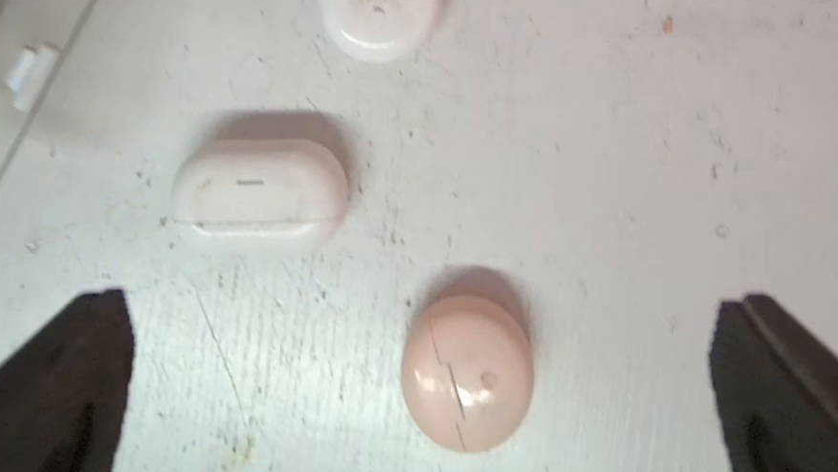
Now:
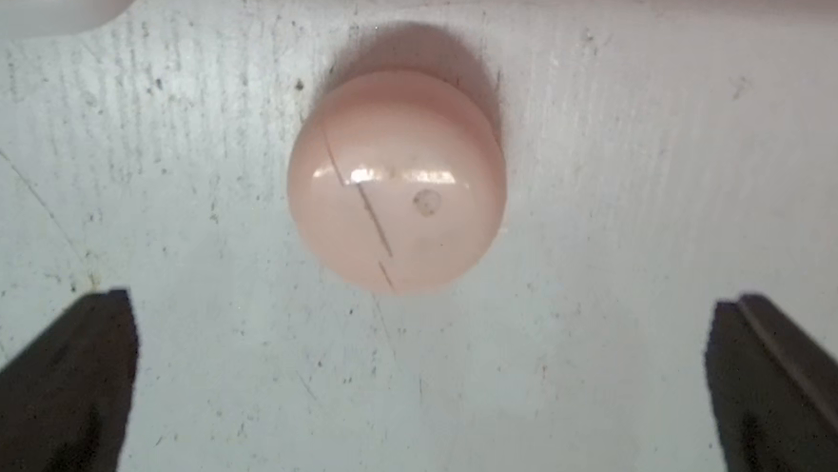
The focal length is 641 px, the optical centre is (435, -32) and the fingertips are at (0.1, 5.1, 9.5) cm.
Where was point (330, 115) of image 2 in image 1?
[432, 318]
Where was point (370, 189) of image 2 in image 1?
[455, 367]
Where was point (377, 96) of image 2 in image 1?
[460, 308]
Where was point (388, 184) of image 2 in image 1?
[466, 364]
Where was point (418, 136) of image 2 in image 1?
[484, 336]
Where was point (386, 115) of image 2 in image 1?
[466, 319]
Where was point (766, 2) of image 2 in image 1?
[682, 269]
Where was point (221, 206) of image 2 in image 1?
[346, 388]
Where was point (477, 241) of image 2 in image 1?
[517, 412]
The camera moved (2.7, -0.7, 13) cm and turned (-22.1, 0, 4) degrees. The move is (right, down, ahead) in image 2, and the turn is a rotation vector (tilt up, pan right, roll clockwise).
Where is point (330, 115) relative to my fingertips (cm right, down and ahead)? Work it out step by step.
In image 1: (432, 318)
Lens distortion: small
With the camera's turn undone = (432, 318) rotated by (22.1, 0, -4) degrees = (446, 41)
Disparity in x = 446 - 330 = 116 px
Pixels from centre = 446 - 435 = 11 px
Depth = (focal length · move right - pixels from centre · move ahead) / disparity = (641 · 2.7 - 11 · 13) / 116 = (1730.7 - 143) / 116 = 1587.7 / 116 = 13.7 cm
Right of the camera ≈ -2.2 cm
Down from the camera ≈ 2.9 cm
Offset = (right, down, depth) - fingertips = (-2.2, 2.9, 13.7) - (0.1, 5.1, 9.5) = (-2.3, -2.2, 4.2) cm
Between the fingers? no
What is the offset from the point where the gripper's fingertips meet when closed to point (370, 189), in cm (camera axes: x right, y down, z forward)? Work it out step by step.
In image 1: (455, 367)
Lens distortion: small, but non-square pixels can throw off triangulation
Estimated depth ≈ 13.8 cm
Right of the camera ≈ -1.4 cm
Down from the camera ≈ 4.4 cm
Offset = (right, down, depth) - fingertips = (-1.4, 4.4, 13.8) - (0.1, 5.1, 9.5) = (-1.5, -0.7, 4.3) cm
Between the fingers? no
